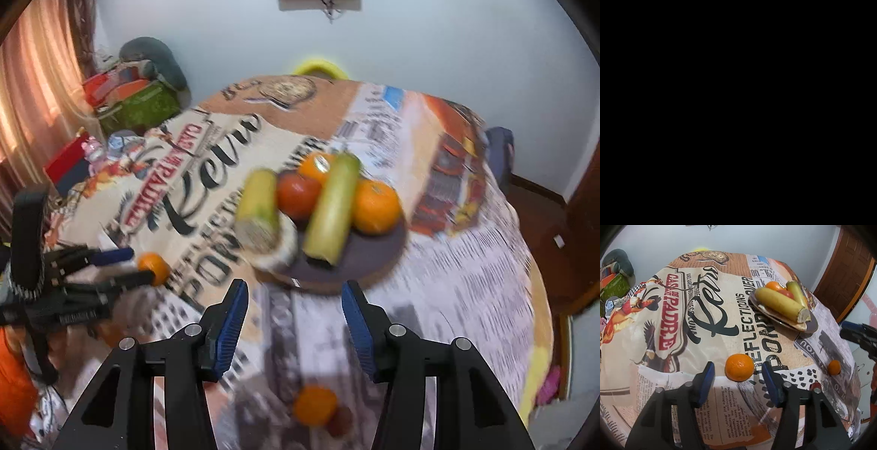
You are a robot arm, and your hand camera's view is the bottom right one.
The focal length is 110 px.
Operator: How much deeper does pixel (713, 291) sit in the image than the plate at (812, 327) in centimeters? A rough figure will do.
Robot: 3 centimeters.
Operator: What's the distance to pixel (715, 416) from the camera position in centimeters? A rough figure will do.
Robot: 9 centimeters.
Operator: Camera-to-pixel (710, 306) range in centimeters? A rough figure will do.
Robot: 21 centimeters.
Operator: How far away from the viewer does pixel (733, 275) sit in centimeters? A rough figure will do.
Robot: 33 centimeters.
Operator: Let me know the depth of pixel (733, 253). I need it in centimeters. A rough figure will do.
Robot: 44 centimeters.
Operator: Is it pixel (678, 331) or pixel (792, 284) that's closer to the camera?
Robot: Pixel (678, 331).
